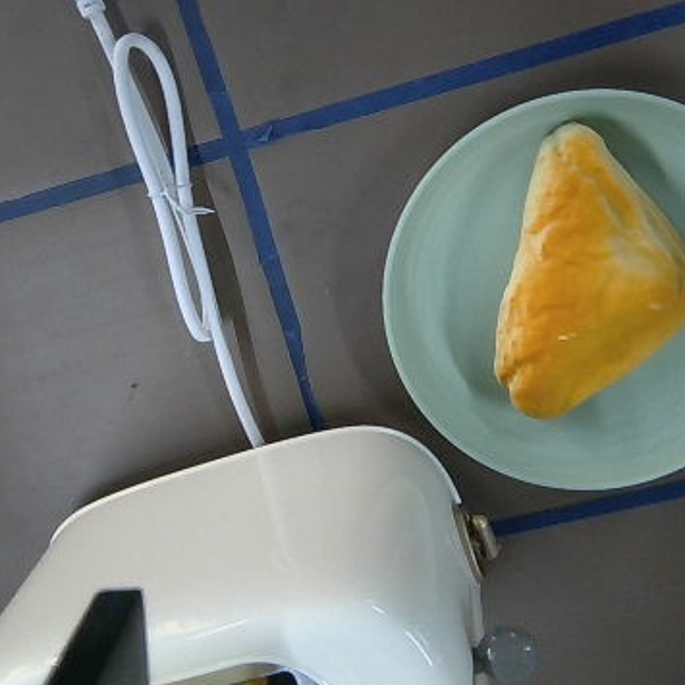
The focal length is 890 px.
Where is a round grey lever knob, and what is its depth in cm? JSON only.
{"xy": [506, 655], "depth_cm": 35.6}
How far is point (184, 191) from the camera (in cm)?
44.4
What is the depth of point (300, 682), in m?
0.340
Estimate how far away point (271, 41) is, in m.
0.435
